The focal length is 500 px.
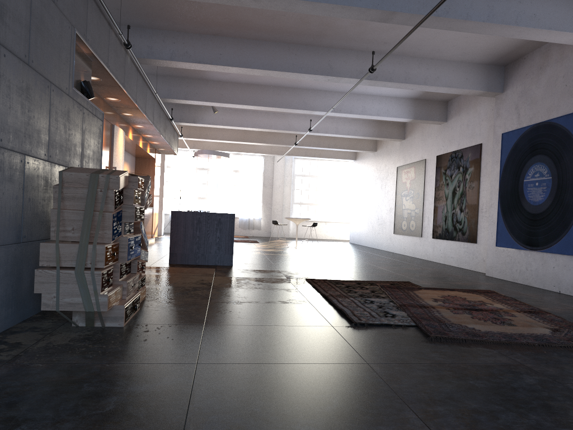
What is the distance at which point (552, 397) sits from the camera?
2.77 m

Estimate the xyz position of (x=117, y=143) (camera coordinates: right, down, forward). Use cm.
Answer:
(-346, -151, 903)

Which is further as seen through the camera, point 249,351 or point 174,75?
point 174,75

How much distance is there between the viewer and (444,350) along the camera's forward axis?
12.1 feet

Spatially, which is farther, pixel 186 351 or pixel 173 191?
pixel 173 191

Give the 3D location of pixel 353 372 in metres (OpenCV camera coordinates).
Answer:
(0.29, 0.90, 3.07)

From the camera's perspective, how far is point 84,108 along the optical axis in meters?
5.40

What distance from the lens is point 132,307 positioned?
14.1ft

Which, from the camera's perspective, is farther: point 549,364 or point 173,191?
point 173,191

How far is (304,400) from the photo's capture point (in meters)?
2.55

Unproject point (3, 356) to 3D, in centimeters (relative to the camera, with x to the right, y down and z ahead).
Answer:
(-187, 80, 304)

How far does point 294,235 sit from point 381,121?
9.60m

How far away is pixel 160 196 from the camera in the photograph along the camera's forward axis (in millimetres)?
19394

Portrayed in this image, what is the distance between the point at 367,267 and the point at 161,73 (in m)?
6.16

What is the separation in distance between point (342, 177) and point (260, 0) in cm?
1806

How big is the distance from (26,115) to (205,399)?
279cm

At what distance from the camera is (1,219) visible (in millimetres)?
3532

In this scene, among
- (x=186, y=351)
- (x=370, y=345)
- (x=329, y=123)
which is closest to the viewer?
(x=186, y=351)

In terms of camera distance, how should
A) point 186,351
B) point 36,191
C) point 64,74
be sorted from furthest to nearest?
point 64,74
point 36,191
point 186,351

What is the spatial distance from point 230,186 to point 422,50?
15.1m

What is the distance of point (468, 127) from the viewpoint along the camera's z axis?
11.1 meters

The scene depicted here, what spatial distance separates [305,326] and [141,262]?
1908mm

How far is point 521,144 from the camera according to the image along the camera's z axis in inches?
340
